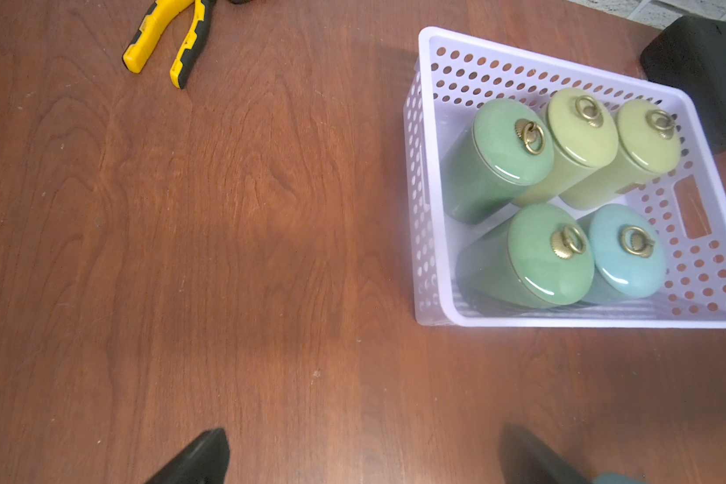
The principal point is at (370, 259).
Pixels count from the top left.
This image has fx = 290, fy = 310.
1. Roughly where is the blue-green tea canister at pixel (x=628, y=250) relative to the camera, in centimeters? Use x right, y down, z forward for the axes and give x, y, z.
[21.3, -1.3, 24.0]
